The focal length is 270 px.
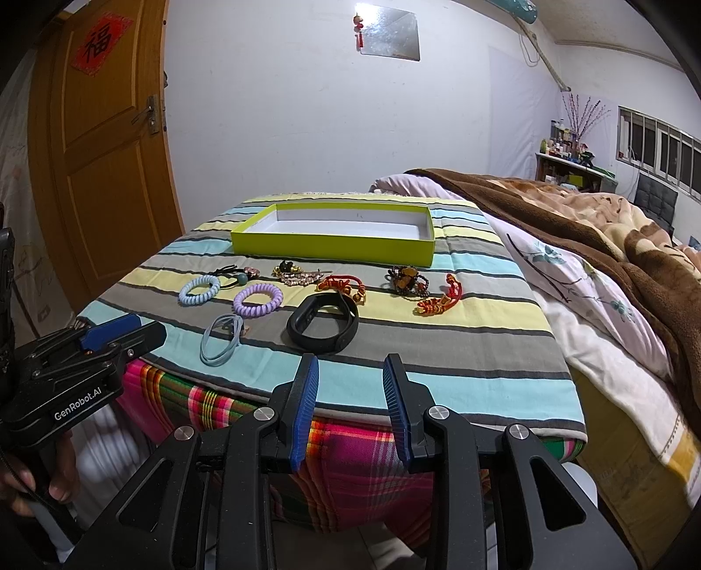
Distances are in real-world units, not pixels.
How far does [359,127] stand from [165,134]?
103.7cm

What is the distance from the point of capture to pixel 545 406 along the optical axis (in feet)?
0.472

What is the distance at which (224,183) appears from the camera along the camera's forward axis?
50.68 inches

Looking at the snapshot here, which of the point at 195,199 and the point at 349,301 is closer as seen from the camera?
the point at 349,301

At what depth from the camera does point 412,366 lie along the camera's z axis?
7.54 inches

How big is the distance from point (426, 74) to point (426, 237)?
1585 mm

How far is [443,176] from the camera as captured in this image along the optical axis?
0.818 metres

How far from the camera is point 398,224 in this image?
437 mm

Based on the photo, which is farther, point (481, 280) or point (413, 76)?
point (413, 76)

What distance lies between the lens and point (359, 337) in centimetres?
22.1

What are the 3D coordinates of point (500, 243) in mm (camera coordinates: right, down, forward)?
(239, -80, 372)

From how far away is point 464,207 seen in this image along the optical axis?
1.746 ft

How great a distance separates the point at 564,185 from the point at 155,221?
113.87 inches

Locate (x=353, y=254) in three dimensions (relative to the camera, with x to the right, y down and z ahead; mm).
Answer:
(6, -49, 329)

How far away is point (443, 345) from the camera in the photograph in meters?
0.208

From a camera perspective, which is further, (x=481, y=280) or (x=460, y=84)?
(x=460, y=84)

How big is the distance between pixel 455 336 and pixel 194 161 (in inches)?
60.55

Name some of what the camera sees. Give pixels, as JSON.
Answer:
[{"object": "black band", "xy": [324, 322]}]
